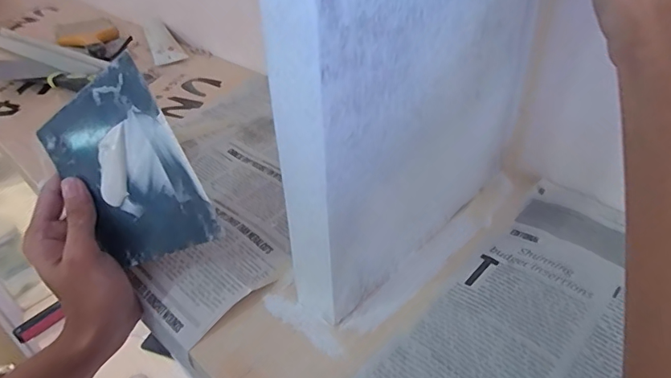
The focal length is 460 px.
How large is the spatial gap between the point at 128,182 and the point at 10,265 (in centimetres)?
211.7

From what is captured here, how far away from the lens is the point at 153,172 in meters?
0.334

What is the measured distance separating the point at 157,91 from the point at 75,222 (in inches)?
14.65

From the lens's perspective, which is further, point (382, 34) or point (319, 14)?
point (382, 34)

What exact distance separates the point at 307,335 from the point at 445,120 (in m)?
0.183

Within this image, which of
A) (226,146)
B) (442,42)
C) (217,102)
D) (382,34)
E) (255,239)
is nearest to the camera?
(382,34)

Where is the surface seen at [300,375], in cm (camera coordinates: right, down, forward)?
(-2.3, 12.1, 30.2)

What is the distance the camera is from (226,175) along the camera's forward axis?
48.0cm

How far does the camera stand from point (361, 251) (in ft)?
1.038

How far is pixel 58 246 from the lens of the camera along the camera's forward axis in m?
0.330

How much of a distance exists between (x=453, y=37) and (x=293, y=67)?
4.87 inches

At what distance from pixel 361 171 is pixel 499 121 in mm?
192

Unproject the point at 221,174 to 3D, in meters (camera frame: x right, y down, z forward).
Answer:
(-0.119, -0.016, 0.482)

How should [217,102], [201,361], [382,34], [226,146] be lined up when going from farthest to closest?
1. [217,102]
2. [226,146]
3. [201,361]
4. [382,34]

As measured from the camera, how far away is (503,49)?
1.156 ft

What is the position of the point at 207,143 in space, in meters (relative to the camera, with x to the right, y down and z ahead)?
(-0.149, -0.053, 0.536)

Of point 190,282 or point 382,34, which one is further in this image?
point 190,282

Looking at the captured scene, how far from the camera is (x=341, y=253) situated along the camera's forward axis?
0.975 feet

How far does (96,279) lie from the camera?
1.059ft

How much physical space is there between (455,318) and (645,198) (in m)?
0.161

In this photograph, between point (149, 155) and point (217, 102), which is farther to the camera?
point (217, 102)

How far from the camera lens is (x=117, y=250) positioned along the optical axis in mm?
349

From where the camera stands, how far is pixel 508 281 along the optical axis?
1.152ft
